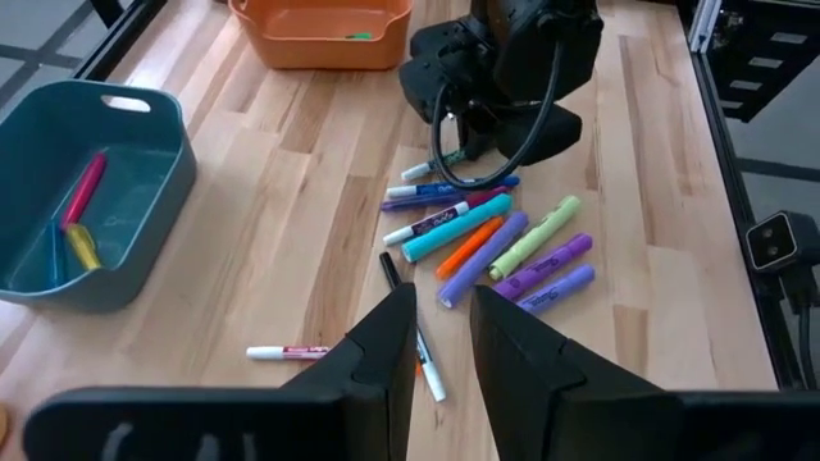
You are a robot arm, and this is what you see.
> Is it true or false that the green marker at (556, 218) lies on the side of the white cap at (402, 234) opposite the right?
False
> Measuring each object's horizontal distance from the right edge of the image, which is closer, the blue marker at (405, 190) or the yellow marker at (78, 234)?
The blue marker
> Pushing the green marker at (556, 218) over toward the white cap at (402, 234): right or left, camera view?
Left
